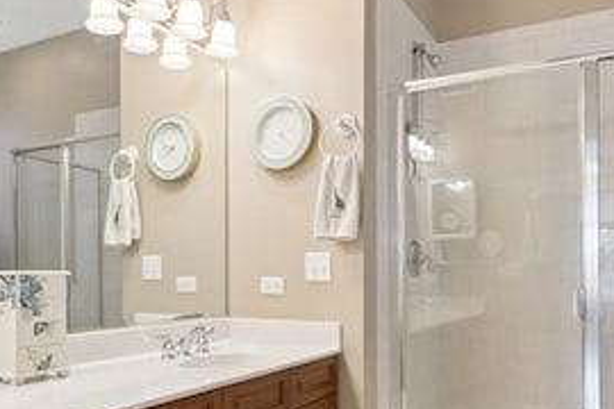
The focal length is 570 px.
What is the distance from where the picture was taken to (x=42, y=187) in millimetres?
1838

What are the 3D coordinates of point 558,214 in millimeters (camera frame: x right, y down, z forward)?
(1092, 66, 2555)

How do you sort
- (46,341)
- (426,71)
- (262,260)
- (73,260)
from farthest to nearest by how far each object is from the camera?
(426,71)
(262,260)
(73,260)
(46,341)

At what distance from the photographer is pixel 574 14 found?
120 inches

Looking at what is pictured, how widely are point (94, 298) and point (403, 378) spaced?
4.49 feet

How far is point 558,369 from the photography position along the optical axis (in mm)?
2619

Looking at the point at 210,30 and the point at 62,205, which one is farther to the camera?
the point at 210,30

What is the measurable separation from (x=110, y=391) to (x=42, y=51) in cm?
115

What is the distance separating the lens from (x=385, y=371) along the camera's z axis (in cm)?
237

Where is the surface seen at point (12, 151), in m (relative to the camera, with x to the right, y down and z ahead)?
(-0.90, -0.15, 1.75)

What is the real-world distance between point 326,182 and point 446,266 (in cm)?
86

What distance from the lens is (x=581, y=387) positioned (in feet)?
7.94

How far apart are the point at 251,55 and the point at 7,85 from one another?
113 centimetres

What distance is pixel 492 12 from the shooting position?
3231mm

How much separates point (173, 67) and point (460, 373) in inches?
78.4

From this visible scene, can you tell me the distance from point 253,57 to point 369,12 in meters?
0.53

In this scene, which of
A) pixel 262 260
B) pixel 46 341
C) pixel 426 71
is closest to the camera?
pixel 46 341

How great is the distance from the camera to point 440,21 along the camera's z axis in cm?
337

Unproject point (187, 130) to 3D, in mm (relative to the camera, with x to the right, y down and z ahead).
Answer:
(-517, -297, 2515)

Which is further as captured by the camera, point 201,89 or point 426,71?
point 426,71

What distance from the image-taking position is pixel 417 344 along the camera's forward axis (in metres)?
2.64

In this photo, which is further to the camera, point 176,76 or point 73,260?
point 176,76

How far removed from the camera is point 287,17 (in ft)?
8.48
